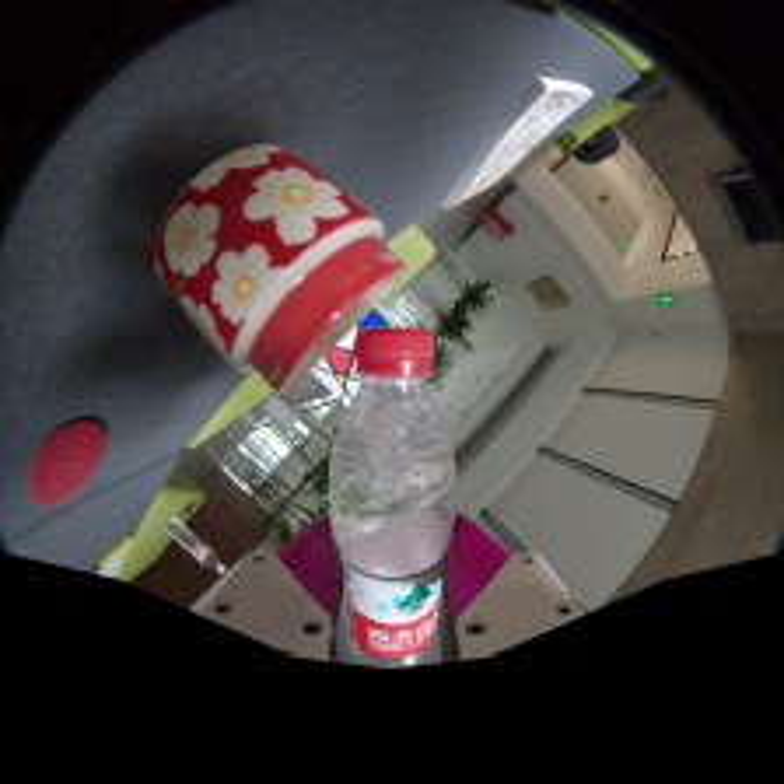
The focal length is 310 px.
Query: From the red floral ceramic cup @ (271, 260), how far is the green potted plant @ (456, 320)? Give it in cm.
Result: 614
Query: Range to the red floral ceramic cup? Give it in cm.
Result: 8
